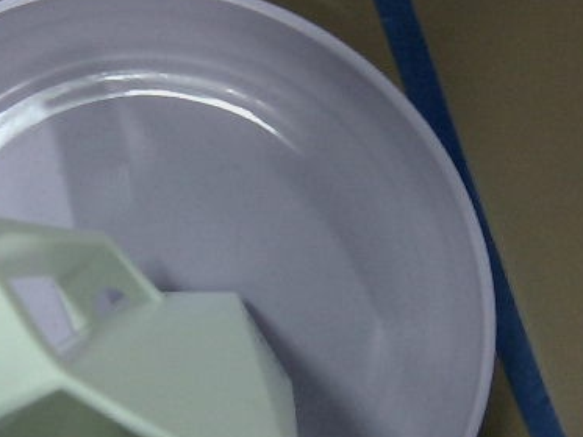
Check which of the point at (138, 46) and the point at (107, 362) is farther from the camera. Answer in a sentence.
The point at (138, 46) sits farther back.
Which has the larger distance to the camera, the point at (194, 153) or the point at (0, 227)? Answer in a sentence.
The point at (194, 153) is farther.
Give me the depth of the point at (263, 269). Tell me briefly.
Close to 223mm.
